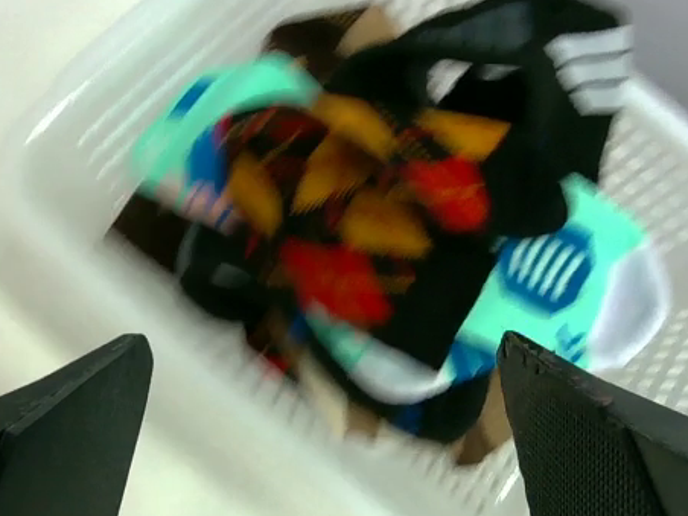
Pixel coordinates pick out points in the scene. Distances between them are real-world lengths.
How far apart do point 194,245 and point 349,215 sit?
7.5 cm

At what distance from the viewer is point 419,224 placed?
268 millimetres

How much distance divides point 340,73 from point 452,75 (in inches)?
2.72

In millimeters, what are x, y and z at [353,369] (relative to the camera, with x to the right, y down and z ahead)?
(5, 55, 296)

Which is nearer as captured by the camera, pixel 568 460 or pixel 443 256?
pixel 568 460

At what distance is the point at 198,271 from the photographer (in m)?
0.29

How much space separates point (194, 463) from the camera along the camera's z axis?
12.56 inches

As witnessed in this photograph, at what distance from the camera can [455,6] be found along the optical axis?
34.3 cm

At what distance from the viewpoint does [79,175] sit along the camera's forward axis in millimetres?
277

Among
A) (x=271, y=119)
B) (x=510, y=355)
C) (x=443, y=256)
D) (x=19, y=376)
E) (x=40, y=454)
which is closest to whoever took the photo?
(x=40, y=454)

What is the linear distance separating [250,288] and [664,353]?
0.24 meters

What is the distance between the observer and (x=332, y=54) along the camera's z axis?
34.9cm

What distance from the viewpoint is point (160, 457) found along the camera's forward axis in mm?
316

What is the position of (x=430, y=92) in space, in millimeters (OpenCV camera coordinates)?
(45, -88, 321)

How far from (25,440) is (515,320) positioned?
232mm

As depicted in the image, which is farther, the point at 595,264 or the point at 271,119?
the point at 595,264

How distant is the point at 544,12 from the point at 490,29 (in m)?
0.03

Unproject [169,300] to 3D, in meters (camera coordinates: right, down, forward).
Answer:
(-0.095, 0.023, 0.321)

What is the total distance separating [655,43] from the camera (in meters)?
0.48

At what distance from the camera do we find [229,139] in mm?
228

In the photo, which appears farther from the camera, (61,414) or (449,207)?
(449,207)

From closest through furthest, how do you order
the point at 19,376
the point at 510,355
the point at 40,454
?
the point at 40,454 → the point at 510,355 → the point at 19,376

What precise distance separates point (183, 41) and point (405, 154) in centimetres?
13.3
